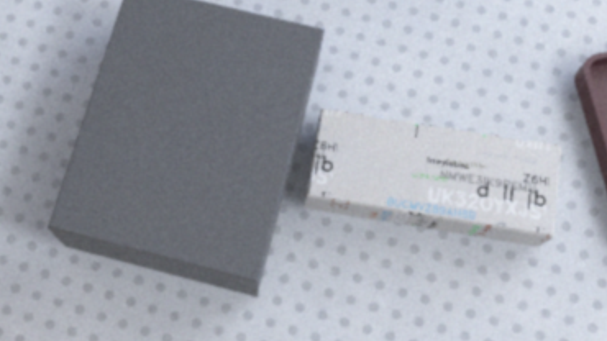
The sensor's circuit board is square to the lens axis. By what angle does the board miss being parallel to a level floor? 18°
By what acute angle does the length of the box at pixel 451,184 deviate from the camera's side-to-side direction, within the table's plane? 9°
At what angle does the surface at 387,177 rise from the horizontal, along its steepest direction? 0°
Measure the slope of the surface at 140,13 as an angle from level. 0°
